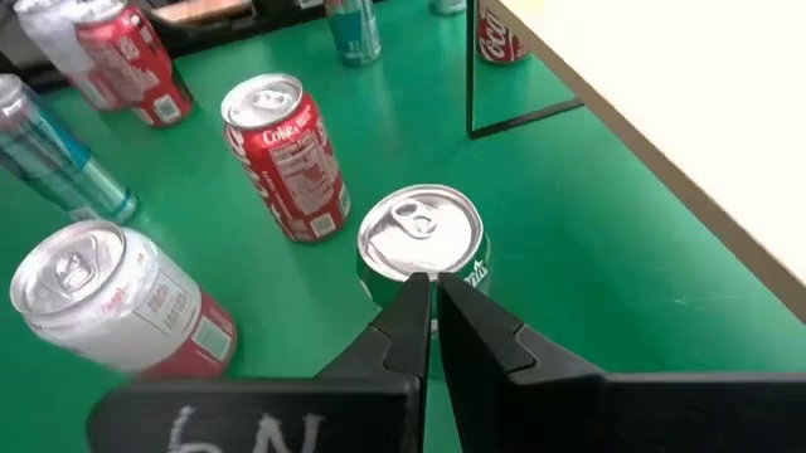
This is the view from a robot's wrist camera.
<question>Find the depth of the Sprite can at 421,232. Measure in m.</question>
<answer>0.181 m</answer>
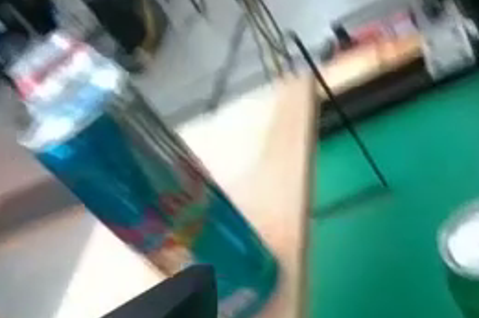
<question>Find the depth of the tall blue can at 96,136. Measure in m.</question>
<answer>0.253 m</answer>
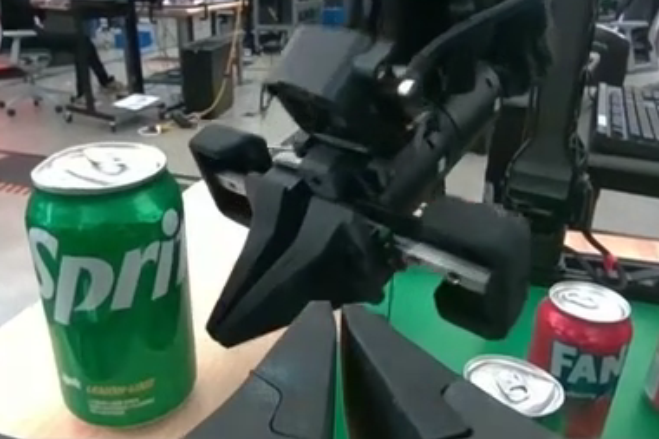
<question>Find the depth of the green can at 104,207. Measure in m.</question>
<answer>0.226 m</answer>
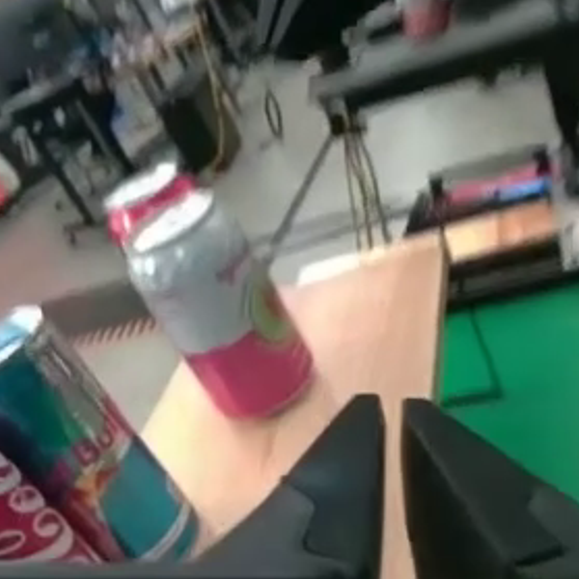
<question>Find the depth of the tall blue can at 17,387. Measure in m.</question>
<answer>0.263 m</answer>
